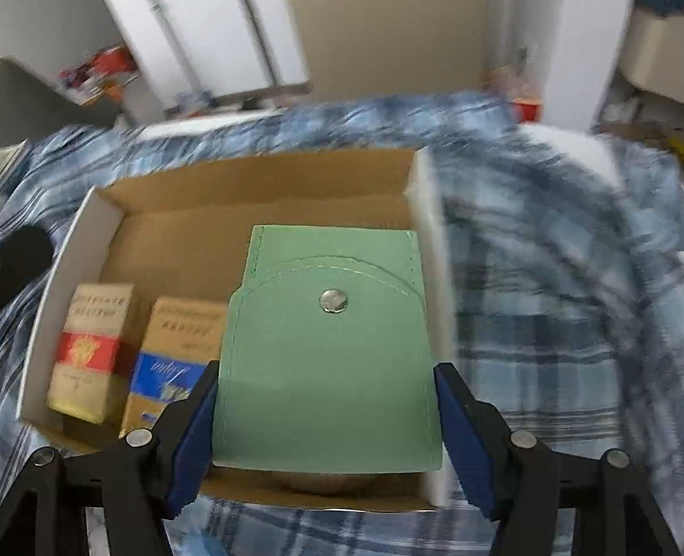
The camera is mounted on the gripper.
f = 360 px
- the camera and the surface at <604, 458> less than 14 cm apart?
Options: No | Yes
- Yes
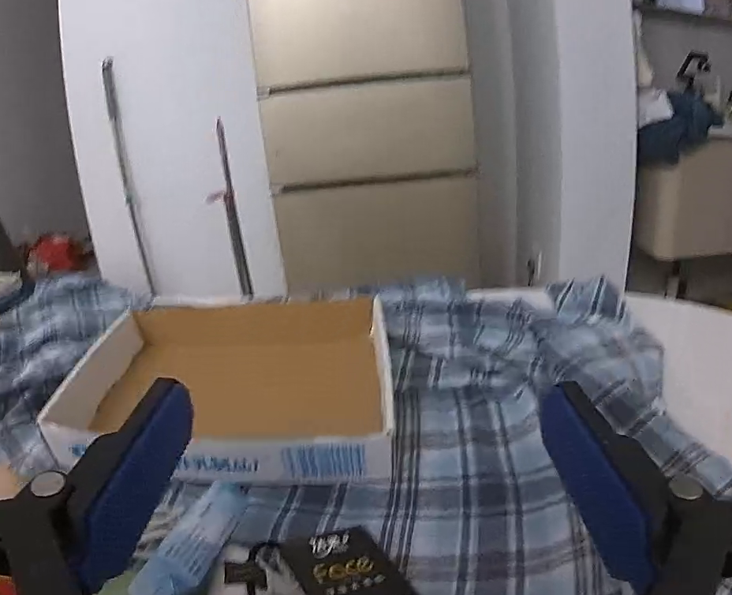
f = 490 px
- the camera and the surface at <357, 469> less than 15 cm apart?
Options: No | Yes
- No
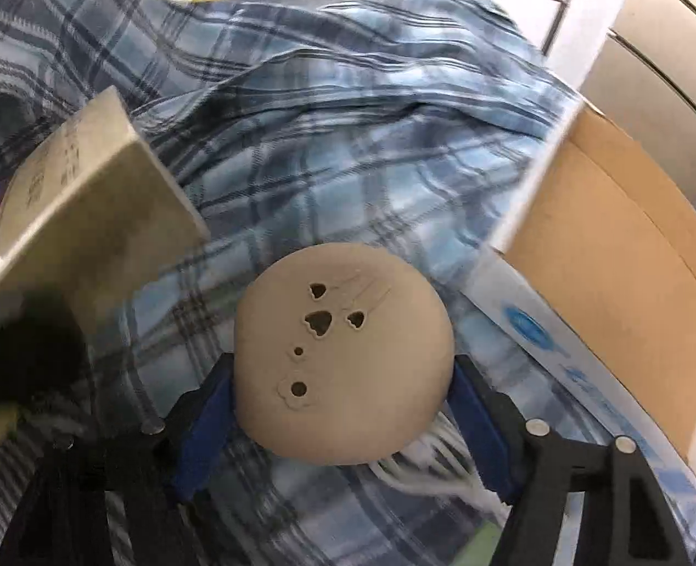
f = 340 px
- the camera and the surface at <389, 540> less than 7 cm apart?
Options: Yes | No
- No
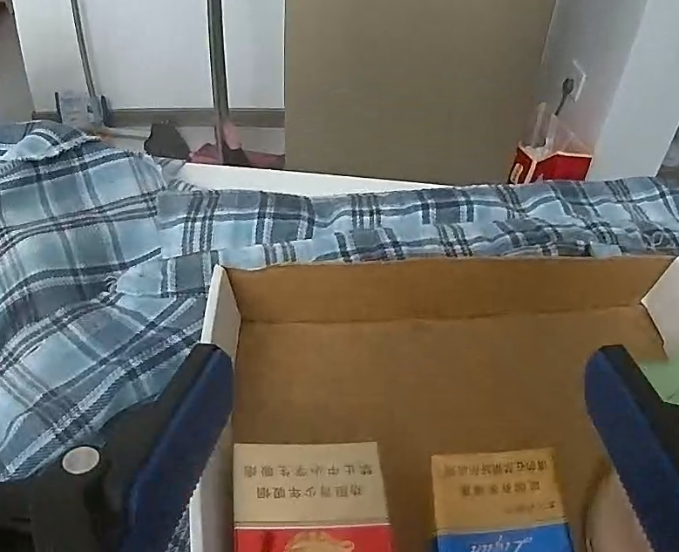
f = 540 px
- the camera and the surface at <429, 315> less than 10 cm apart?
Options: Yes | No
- No
